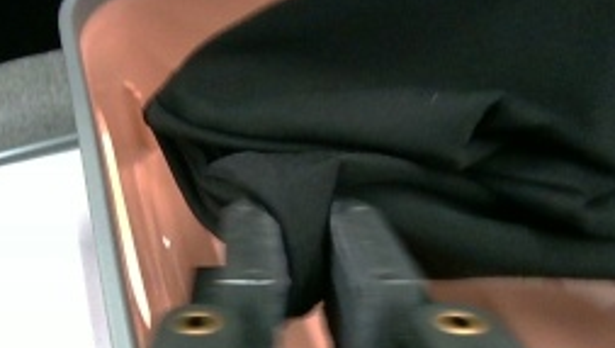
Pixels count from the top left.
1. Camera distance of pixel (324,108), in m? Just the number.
0.120
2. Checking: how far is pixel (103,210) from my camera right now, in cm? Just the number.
13.0
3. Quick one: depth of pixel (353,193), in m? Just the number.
0.113
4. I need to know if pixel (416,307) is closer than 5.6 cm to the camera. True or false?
False
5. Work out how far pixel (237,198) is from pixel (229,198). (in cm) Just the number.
0.3
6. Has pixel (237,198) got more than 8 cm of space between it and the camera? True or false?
True
